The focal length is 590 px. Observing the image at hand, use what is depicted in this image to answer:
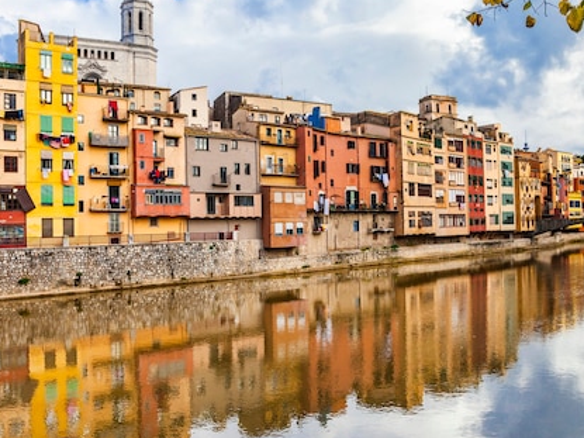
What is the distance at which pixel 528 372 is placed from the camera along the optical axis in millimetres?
20296

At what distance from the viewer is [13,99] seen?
41978 mm

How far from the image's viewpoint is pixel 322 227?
5781cm

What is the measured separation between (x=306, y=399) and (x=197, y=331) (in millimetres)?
11900

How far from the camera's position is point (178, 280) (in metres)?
44.9

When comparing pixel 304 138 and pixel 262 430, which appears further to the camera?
pixel 304 138

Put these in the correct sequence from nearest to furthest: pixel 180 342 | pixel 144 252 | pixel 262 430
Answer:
1. pixel 262 430
2. pixel 180 342
3. pixel 144 252

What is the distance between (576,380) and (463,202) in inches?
2231

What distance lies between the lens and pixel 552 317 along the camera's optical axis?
102 ft

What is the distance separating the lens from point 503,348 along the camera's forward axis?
2400 cm

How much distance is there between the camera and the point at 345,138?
6155 cm

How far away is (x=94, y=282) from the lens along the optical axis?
133ft

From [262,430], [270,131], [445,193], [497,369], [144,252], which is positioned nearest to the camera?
[262,430]

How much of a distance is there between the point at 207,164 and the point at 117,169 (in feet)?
27.4

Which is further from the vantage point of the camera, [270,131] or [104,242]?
[270,131]

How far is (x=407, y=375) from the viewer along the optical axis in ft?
65.4

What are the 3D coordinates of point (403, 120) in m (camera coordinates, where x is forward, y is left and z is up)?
(66.01, -12.33, 10.97)

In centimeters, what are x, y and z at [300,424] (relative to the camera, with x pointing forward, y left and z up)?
(1529, -21, -527)

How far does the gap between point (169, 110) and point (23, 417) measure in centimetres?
5166

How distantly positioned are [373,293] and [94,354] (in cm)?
2255

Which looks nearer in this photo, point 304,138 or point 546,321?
point 546,321

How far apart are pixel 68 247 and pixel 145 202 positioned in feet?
27.0

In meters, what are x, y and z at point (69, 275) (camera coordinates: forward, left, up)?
(39.60, 15.05, -3.80)
